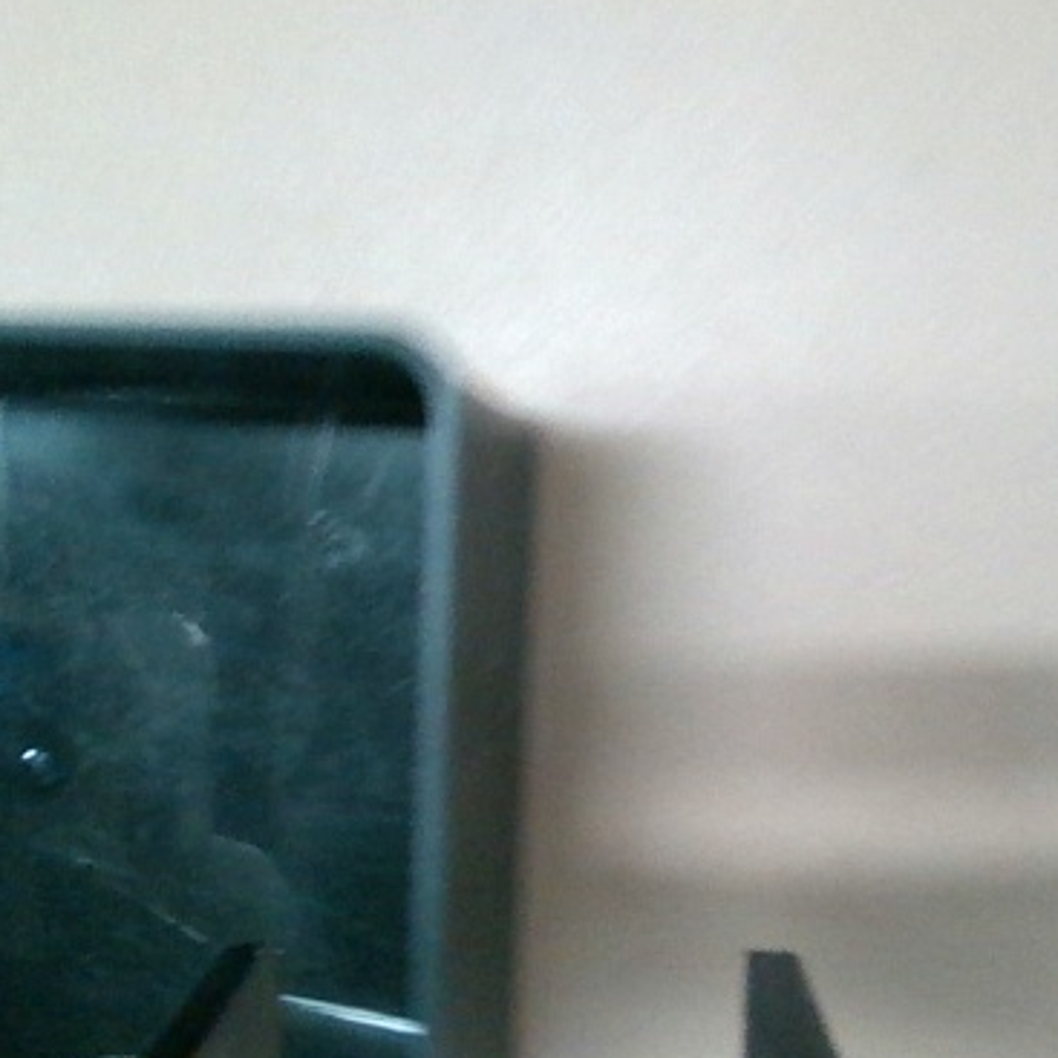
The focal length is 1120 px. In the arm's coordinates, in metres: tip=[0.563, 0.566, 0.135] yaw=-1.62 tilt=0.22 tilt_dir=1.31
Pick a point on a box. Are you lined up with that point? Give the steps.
Box: pixel (96, 647)
Spot straight below the gripper: (659, 780)
Error right in the picture ≈ -0.160 m
Error up in the picture ≈ 0.035 m
Picture right, in the arm's axes = (cos(yaw), sin(yaw)) = (cos(-1.62), sin(-1.62)) = (-0.049, -0.999)
Picture up, in the arm's axes = (-sin(yaw), cos(yaw)) = (0.999, -0.049)
Move = error right · picture right + error up · picture up = -0.160 · (-0.049, -0.999) + 0.035 · (0.999, -0.049) = (0.043, 0.158) m
Goal = tip + move = (0.563, 0.566) + (0.043, 0.158) = (0.606, 0.724) m
Distance to move = √(0.043² + 0.158²) = 0.164 m
Lined up (within 0.02 m)? 0.164 ≥ 0.02, so no
